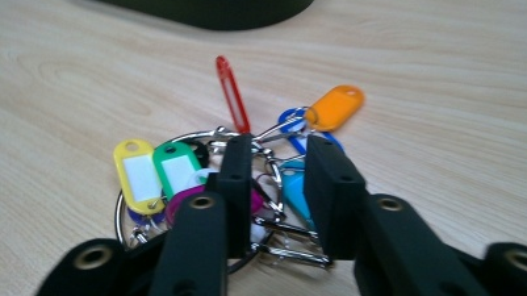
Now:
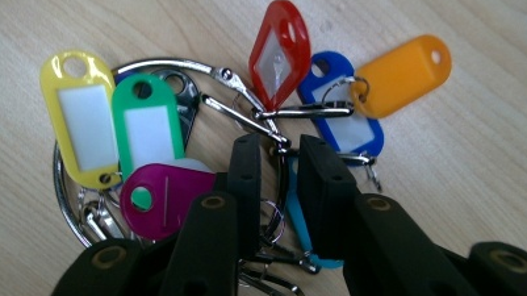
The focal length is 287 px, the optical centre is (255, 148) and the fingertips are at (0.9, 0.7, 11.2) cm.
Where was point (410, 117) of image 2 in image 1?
[355, 126]
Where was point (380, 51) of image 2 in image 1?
[316, 100]
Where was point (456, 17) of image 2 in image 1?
[352, 75]
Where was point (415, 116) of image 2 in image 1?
[359, 125]
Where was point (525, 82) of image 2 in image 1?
[415, 89]
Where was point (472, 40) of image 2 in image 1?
[369, 81]
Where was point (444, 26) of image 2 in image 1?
[348, 80]
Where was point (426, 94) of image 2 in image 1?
[357, 110]
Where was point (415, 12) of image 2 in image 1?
[327, 80]
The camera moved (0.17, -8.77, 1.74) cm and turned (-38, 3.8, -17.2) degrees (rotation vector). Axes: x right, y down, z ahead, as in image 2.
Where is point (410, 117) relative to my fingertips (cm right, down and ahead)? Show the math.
In image 1: (355, 126)
Lens distortion: small
Without the rotation = (355, 126) rotated by (38, -3.8, 17.2) degrees = (396, -63)
Shift in y = -63 − 117 = -180 px
Pixels from centre = -63 − 148 = -211 px
Depth = (focal length × move down − pixels from centre × move ahead) / shift = (287 × (-8.77) − (-211) × 1.74) / (-180) = (-2516.99 − (-367.14)) / (-180) = -2149.85 / (-180) = 11.9 cm
Right of the camera = (x − centre x) × depth / focal length = (410 − 255) × 11.9 / 287 = 6.4 cm
Down from the camera = (y − centre y) × depth / focal length = (117 − 148) × 11.9 / 287 = -1.3 cm
From the fingertips = (right, down, depth) − fingertips = (6.4, -1.3, 11.9) − (0.9, 0.7, 11.2) = (5.5, -2.0, 0.7) cm
Would closing now pinch that exact spot? no
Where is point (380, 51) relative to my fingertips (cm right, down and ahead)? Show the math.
In image 1: (316, 100)
Lens distortion: small
Without the rotation = (316, 100) rotated by (38, -3.8, 17.2) degrees = (369, -125)
Shift in y = -125 − 51 = -176 px
Pixels from centre = -125 − 148 = -273 px
Depth = (focal length × move down − pixels from centre × move ahead) / shift = (287 × (-8.77) − (-273) × 1.74) / (-176) = (-2516.99 − (-475.02)) / (-176) = -2041.97 / (-176) = 11.6 cm
Right of the camera = (x − centre x) × depth / focal length = (380 − 255) × 11.6 / 287 = 5.1 cm
Down from the camera = (y − centre y) × depth / focal length = (51 − 148) × 11.6 / 287 = -3.9 cm
From the fingertips = (right, down, depth) − fingertips = (5.1, -3.9, 11.6) − (0.9, 0.7, 11.2) = (4.2, -4.6, 0.4) cm
Would closing now pinch that exact spot? no
